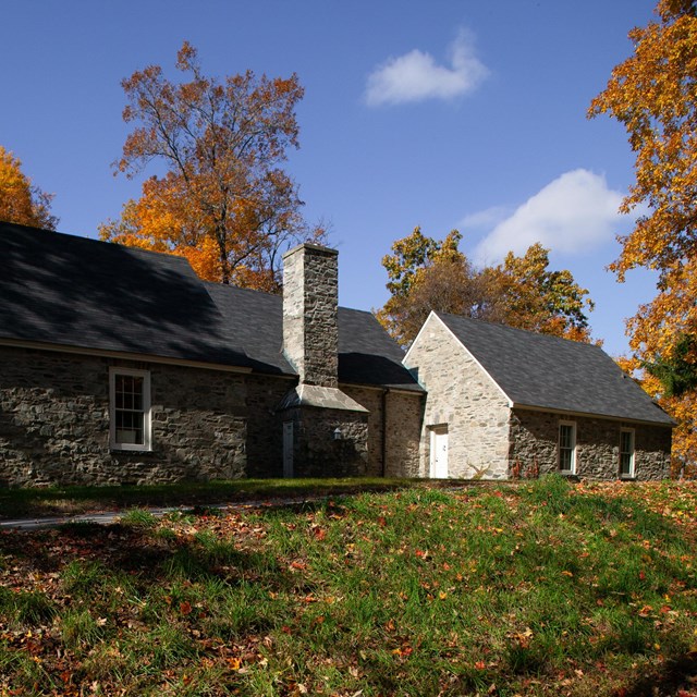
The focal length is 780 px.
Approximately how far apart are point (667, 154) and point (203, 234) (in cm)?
1892

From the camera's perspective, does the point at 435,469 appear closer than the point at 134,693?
No

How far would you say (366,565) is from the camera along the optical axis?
27.3 ft

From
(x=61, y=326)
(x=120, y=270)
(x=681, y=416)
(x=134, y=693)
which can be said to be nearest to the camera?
(x=134, y=693)

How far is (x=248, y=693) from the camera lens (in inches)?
235

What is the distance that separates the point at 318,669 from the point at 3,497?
24.4ft

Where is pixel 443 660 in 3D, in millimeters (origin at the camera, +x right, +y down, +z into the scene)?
(811, 2654, 6641)

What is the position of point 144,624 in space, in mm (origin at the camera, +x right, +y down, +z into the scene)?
(-1732, 2341, 6621)

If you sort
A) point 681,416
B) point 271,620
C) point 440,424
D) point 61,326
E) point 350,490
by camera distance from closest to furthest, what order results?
point 271,620 → point 350,490 → point 61,326 → point 440,424 → point 681,416

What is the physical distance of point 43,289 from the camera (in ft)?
56.2

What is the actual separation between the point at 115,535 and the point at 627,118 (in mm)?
16306

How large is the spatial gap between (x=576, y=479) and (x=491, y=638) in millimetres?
16928

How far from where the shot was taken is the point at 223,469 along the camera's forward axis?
17.3 metres

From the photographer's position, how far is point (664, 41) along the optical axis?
18391 mm

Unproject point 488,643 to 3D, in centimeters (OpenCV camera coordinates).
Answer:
(127, 266, 706)

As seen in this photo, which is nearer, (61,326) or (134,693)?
(134,693)

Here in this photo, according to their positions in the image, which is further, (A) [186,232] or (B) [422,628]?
(A) [186,232]

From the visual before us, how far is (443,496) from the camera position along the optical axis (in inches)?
455

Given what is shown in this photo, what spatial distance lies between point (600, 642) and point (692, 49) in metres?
14.8

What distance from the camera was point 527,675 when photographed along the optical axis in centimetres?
667

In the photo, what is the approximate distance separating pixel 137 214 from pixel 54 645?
2754 cm

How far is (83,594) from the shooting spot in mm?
6867

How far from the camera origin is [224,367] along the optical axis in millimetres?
17500
